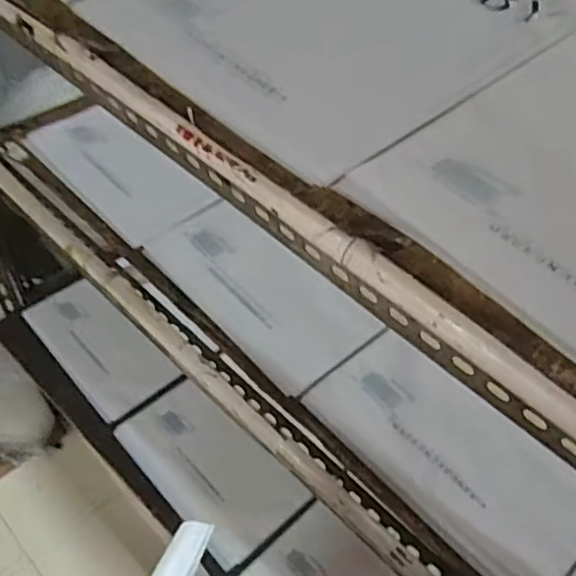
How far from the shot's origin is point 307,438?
695 mm

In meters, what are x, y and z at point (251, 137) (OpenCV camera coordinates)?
(-0.026, -0.108, 0.464)

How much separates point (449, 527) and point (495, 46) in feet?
1.508

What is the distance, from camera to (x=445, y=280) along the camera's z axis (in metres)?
0.396

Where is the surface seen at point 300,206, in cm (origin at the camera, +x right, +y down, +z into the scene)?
(0.8, -5.4, 43.0)

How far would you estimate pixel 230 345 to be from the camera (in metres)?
0.772

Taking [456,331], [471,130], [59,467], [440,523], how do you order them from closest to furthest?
[456,331] → [471,130] → [440,523] → [59,467]

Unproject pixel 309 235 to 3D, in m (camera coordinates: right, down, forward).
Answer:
(0.014, -0.035, 0.431)

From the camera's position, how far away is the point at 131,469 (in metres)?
1.044

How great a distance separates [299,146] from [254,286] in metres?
0.370

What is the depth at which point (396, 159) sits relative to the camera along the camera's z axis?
47.0 centimetres

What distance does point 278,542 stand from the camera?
97.1 cm

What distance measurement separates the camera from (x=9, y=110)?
150.1 cm

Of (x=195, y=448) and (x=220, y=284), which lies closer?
(x=220, y=284)

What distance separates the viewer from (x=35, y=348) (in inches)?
45.14

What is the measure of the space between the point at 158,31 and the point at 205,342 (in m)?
0.363

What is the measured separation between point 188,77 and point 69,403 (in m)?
0.755

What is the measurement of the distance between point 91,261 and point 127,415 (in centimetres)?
36.4

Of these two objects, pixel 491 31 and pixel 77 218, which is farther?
pixel 77 218

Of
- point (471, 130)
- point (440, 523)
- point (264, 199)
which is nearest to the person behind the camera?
point (264, 199)

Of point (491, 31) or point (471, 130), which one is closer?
point (471, 130)

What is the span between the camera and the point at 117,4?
557 millimetres

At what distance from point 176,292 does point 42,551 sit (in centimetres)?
87.2
